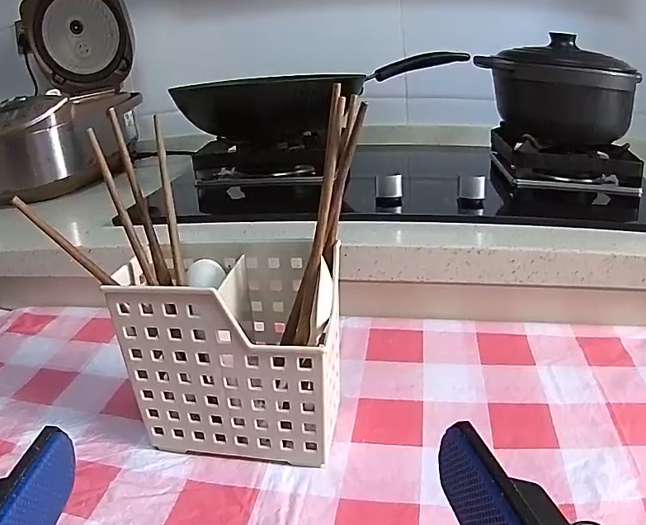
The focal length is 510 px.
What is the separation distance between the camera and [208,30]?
100.0cm

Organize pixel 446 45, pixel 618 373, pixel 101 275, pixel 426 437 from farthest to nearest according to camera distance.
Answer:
pixel 446 45
pixel 618 373
pixel 426 437
pixel 101 275

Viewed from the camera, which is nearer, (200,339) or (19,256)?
(200,339)

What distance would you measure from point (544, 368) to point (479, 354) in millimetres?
66

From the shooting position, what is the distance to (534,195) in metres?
0.640

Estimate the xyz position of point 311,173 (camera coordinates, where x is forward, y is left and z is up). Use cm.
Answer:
(72.3, 1.5, 12.7)

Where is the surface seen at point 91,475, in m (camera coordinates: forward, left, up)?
(0.339, 0.175, -0.163)

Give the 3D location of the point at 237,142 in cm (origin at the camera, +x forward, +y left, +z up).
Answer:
(75.1, 12.7, 18.3)

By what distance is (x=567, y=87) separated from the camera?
60.1 centimetres

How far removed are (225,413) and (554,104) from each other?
0.579m

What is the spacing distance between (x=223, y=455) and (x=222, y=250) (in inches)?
6.15

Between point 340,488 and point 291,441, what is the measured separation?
49 millimetres

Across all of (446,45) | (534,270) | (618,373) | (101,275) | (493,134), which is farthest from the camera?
(446,45)

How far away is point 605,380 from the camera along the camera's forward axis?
421 mm

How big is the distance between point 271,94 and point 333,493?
50.7 cm

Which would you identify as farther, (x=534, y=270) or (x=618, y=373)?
(x=534, y=270)

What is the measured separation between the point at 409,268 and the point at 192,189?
15.13 inches

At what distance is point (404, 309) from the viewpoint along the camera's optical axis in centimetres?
53.8

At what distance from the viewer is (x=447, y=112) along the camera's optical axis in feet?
3.313

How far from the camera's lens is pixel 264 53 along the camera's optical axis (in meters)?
1.007

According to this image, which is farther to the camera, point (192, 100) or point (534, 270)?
point (192, 100)

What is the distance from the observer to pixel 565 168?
654 mm

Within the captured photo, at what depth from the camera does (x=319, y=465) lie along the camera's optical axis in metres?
0.348
